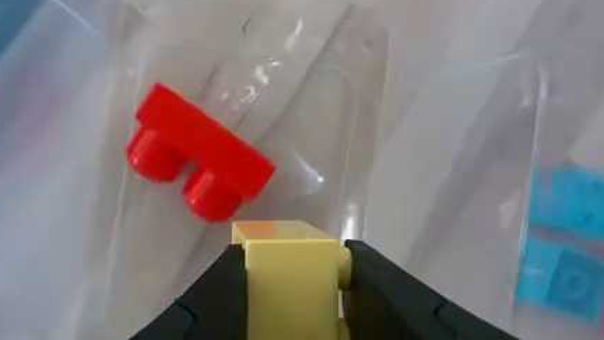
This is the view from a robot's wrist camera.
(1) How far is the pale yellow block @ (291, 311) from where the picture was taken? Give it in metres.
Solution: 0.089 metres.
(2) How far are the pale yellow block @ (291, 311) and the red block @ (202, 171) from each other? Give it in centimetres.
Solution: 11.9 centimetres.
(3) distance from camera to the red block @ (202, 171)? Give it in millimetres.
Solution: 197 millimetres.
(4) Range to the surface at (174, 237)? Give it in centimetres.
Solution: 22.2 centimetres.
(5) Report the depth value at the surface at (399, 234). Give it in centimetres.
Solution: 24.4 centimetres.
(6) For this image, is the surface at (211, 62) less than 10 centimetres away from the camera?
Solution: No.
